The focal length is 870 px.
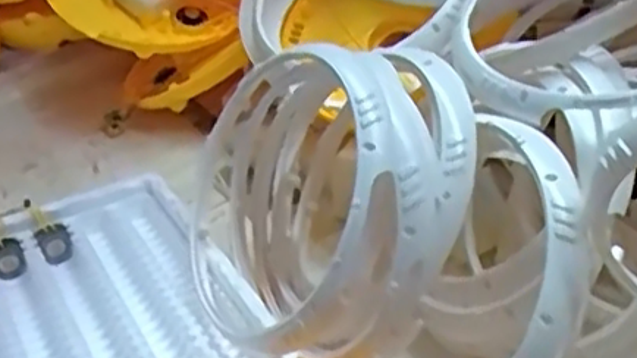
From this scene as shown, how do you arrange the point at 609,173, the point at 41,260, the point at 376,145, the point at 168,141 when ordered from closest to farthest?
the point at 609,173 < the point at 376,145 < the point at 41,260 < the point at 168,141

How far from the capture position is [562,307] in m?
0.415

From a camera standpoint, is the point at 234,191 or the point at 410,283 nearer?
the point at 410,283

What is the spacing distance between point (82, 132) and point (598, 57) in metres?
0.489

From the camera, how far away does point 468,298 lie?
0.510 m

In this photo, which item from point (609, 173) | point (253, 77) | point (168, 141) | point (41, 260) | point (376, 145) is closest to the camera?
point (609, 173)

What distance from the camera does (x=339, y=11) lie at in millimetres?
757

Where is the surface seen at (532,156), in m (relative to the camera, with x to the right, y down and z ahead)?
(0.111, -0.012, 0.450)

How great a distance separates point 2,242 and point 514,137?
37.0 centimetres

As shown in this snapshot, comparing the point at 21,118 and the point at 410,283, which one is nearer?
the point at 410,283

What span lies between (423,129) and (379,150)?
3.4 cm

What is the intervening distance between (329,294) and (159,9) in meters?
0.401

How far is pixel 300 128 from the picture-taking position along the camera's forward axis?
61.8 cm

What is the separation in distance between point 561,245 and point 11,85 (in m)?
0.593

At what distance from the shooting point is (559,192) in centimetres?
43.3

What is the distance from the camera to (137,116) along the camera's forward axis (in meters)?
0.786

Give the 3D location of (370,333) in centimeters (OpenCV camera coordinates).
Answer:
(2.8, 8.3, 46.8)

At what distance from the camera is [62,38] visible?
908mm

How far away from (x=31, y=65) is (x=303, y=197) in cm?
37.6

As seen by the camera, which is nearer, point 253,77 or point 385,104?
point 385,104

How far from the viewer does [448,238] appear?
0.461 m

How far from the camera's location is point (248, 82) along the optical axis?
22.17 inches

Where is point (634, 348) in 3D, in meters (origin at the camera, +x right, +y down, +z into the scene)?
(0.174, 0.093, 0.478)
